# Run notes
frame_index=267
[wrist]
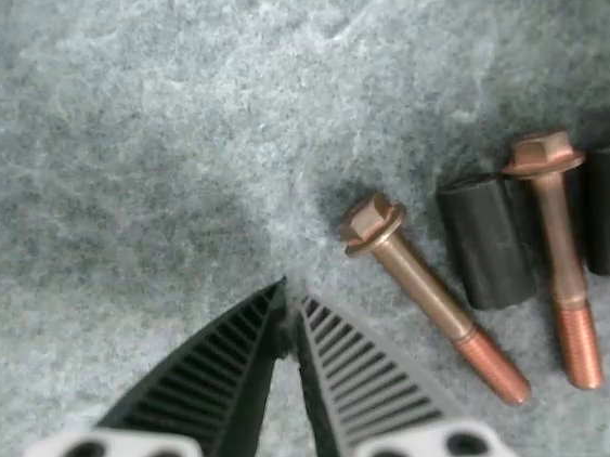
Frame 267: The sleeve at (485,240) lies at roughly 12.8 centimeters from the camera.
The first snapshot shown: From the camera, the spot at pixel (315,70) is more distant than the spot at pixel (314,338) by 3.2 centimeters.
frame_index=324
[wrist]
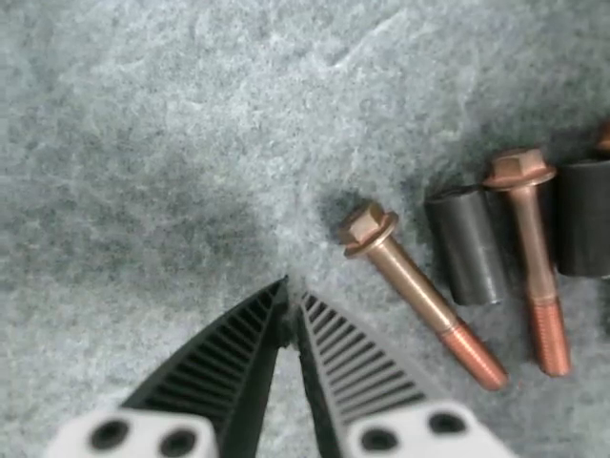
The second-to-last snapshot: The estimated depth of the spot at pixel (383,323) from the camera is 14.6 centimeters.
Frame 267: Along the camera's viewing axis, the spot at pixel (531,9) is 13.2 centimeters out.
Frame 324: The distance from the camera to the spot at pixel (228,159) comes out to 14.2 centimeters.
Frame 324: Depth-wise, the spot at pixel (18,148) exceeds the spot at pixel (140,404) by 6.4 centimeters.
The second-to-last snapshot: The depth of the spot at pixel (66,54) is 14.1 centimeters.
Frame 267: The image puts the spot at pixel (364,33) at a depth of 13.5 centimeters.
